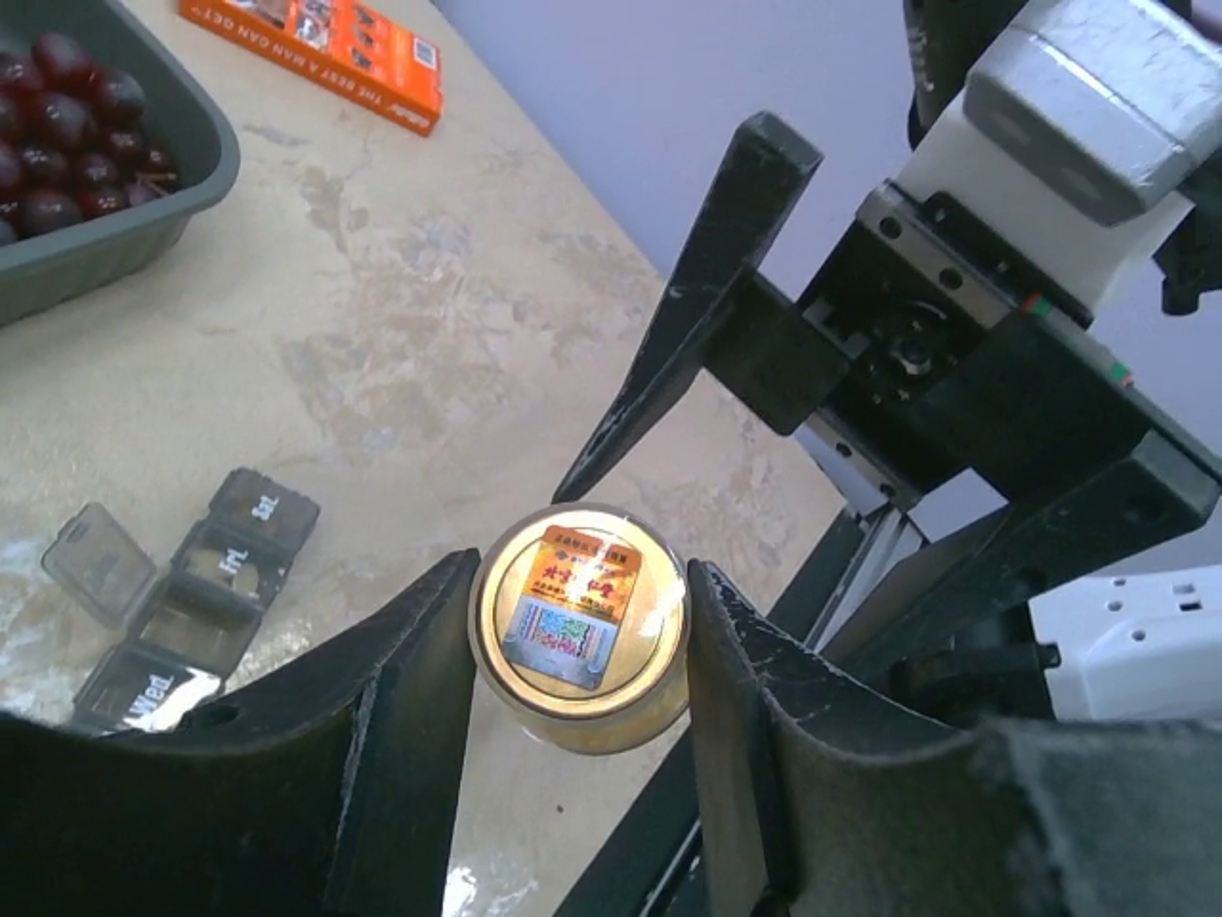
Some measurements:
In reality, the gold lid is 4 cm wide.
